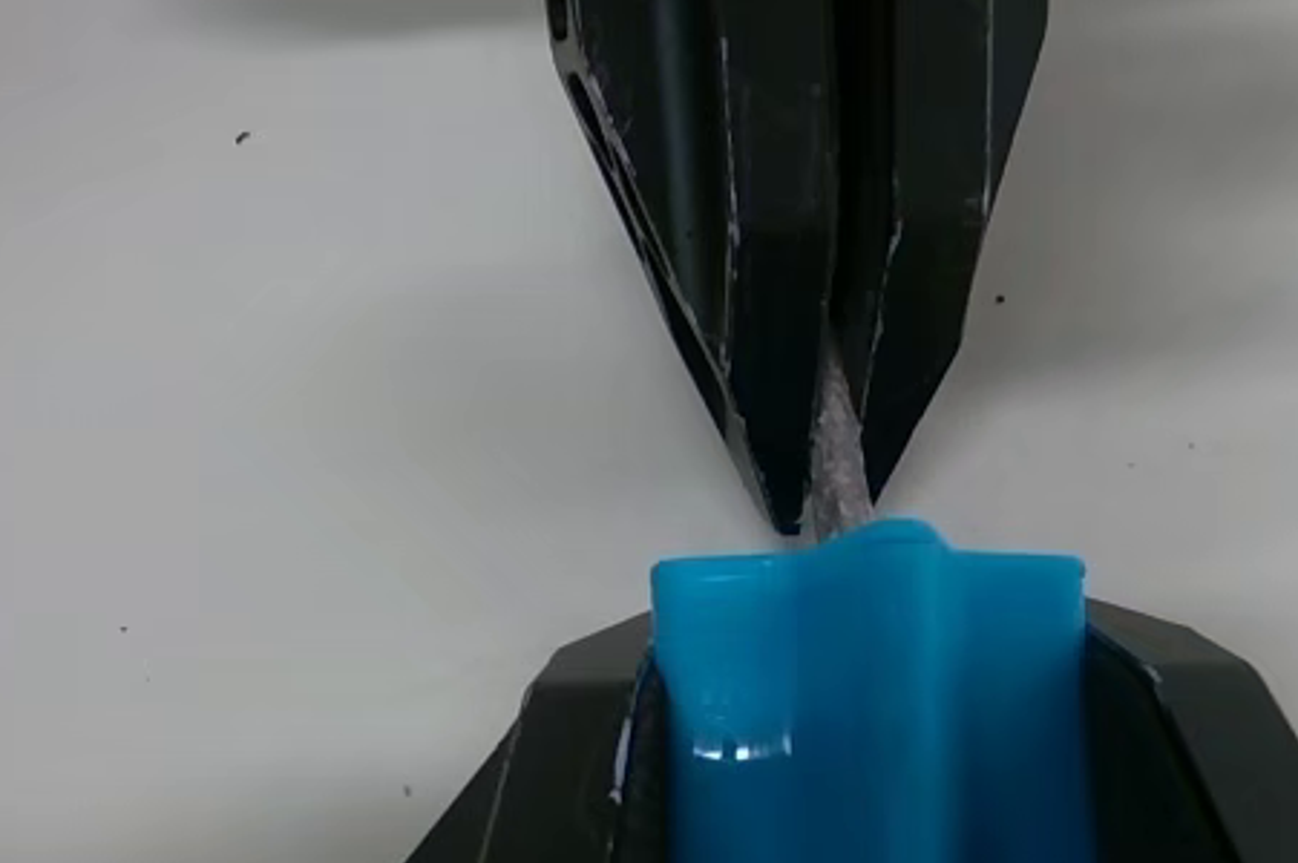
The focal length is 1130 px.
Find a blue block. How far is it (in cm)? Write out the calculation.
Location: (876, 746)
Opposite edges: (674, 761), (1082, 737)
Apparent span = √((1082 - 674)² + (761 - 737)²) = 409 px
Actual span ≈ 2.9 cm
Distance from the camera = focal length · actual span / apparent span = 1130 · 2.9 / 409 = 8.0 cm
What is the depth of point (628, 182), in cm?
8.5
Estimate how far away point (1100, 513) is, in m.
0.107
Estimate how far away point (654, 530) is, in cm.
10.6
